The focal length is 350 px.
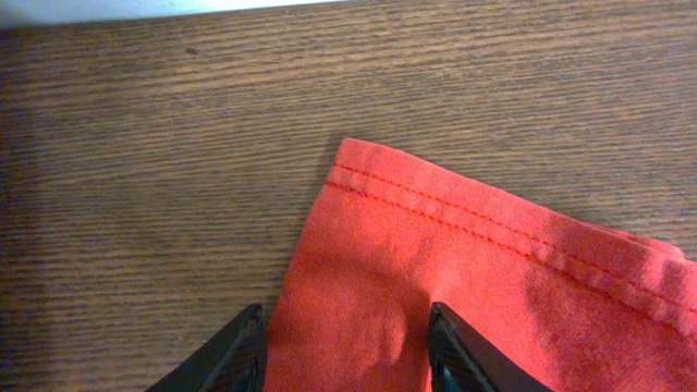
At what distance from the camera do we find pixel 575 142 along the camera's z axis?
11.2 cm

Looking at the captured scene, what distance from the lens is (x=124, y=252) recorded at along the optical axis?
0.345 feet

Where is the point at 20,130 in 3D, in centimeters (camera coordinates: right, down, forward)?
(-10.7, -2.2, 11.4)

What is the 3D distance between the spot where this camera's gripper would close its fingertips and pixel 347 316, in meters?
0.004

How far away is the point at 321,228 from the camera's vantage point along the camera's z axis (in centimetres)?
10.5

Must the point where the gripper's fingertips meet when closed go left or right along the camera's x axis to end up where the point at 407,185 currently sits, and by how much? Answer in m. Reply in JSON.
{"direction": "right", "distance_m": 0.018}

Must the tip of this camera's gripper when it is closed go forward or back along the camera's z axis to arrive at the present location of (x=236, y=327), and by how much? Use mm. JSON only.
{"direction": "back", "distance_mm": 17}

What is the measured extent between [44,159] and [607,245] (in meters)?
0.17

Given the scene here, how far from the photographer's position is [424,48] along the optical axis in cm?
11.9

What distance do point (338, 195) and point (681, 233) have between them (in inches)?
4.08

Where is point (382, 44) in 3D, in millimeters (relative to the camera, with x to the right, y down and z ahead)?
(11, -52, 119)

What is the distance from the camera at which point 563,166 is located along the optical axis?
110mm

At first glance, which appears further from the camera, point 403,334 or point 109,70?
point 109,70

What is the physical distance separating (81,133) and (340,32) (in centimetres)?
9.1

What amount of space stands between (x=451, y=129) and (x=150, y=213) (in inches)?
3.83

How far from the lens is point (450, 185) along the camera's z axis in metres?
0.10

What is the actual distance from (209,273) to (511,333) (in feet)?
0.29

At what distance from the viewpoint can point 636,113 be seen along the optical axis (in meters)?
0.11

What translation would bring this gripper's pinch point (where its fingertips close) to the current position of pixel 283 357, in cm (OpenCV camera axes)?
(-1.8, 1.1, 0.3)

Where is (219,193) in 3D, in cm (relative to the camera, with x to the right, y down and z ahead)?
(-4.0, -0.1, 10.9)

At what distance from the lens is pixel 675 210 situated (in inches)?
4.20

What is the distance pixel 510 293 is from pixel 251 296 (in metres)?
0.07

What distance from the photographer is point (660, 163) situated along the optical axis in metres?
0.11
